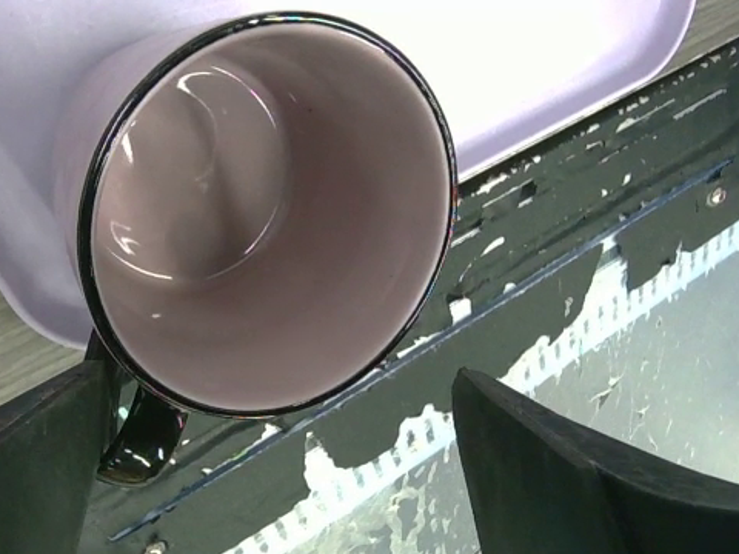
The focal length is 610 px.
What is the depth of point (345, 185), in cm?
17.5
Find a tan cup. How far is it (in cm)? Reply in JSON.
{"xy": [254, 165], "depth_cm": 20.2}
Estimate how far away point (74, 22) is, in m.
0.172
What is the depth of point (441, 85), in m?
0.235
